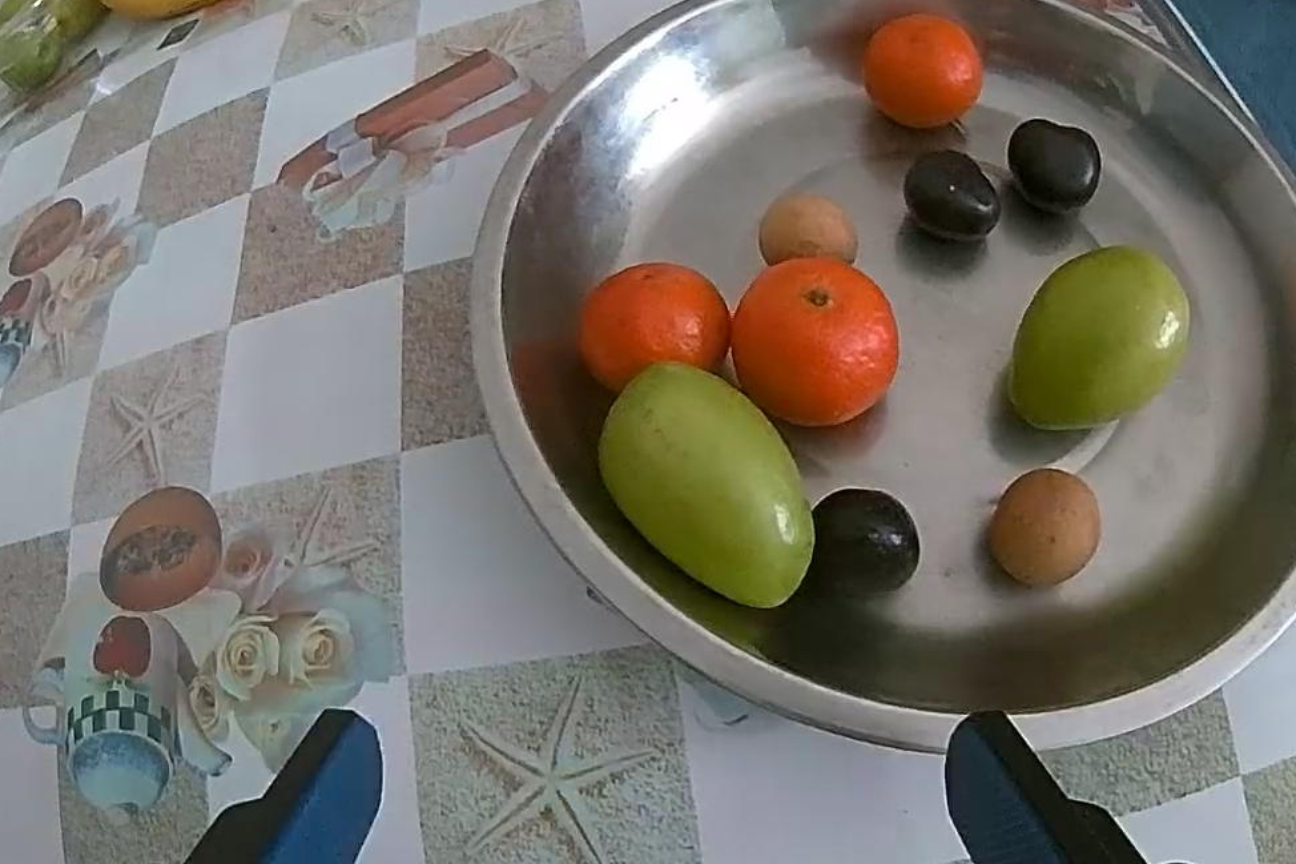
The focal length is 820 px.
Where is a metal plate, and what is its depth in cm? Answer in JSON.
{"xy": [1288, 253], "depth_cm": 17.0}
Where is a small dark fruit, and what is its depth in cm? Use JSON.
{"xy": [865, 539], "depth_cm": 17.0}
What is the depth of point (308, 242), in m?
0.251
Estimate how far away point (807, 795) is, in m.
0.172
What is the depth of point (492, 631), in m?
0.196
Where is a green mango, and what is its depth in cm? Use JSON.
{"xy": [703, 482], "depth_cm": 16.2}
